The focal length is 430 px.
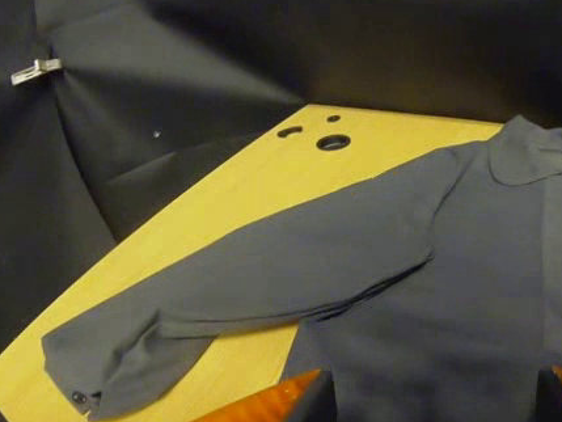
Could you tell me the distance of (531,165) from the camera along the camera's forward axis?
0.453 metres

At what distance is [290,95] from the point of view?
0.774 metres

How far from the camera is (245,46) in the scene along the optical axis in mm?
721

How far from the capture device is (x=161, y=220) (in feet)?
1.823

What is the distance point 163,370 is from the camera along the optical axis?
1.093ft

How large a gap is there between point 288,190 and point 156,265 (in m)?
0.198

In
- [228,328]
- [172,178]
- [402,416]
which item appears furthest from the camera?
[172,178]

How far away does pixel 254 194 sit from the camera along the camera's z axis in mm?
554

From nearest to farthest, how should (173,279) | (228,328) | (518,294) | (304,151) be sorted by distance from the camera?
(518,294), (228,328), (173,279), (304,151)

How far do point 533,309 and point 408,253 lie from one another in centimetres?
13.6

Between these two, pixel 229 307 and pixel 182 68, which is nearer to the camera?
pixel 229 307

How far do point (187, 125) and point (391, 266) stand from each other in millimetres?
603

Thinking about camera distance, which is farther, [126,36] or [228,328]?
[126,36]

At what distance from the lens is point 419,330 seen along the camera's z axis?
0.302 metres

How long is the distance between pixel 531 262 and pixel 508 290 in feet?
0.155

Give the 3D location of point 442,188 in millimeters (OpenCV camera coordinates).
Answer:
(187, -30, 463)

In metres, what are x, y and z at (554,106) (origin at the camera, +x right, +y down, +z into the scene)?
(0.374, -0.170, 0.478)

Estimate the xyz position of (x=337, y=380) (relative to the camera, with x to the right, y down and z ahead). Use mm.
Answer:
(33, 142, 287)

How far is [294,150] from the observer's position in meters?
0.642

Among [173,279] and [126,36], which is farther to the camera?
[126,36]

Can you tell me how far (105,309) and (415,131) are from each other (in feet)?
1.680

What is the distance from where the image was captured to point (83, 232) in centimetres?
82.0

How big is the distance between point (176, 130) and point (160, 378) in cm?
61.8
